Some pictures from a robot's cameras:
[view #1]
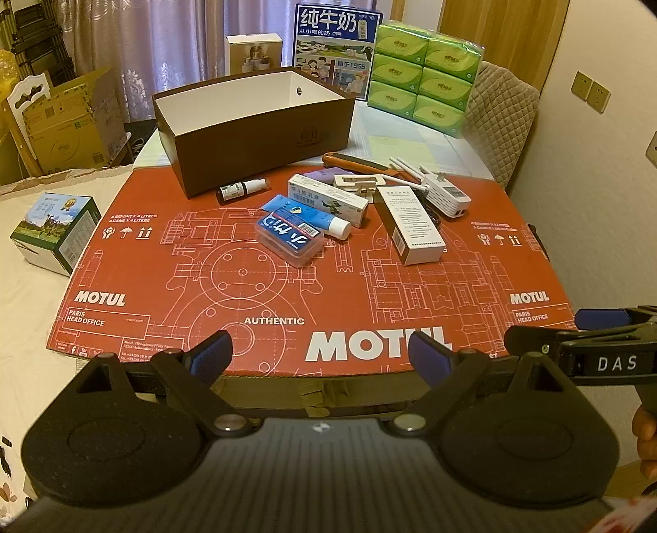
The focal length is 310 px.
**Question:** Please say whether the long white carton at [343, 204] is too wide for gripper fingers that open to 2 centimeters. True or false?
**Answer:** true

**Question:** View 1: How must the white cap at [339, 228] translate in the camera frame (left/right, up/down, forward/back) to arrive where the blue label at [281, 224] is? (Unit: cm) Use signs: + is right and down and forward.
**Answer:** [-7.7, -0.4, -1.6]

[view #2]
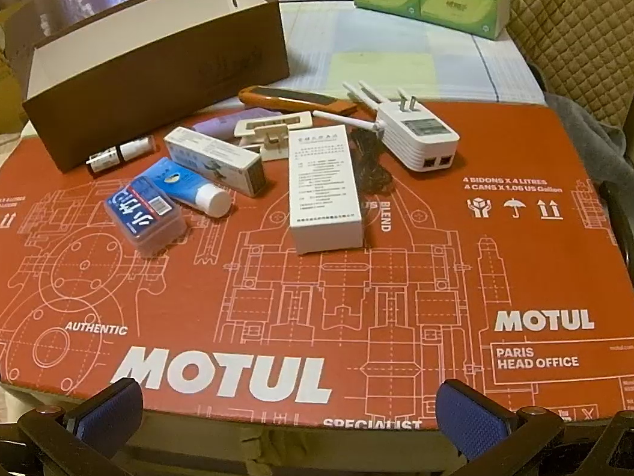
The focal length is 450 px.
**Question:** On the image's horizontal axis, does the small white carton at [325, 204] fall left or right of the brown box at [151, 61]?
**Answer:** right

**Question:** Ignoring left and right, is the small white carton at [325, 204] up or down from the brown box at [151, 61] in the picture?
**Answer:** down

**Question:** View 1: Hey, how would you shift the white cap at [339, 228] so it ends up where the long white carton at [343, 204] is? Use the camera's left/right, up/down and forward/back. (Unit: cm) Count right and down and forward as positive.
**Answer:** [+0.8, -3.8, +2.1]

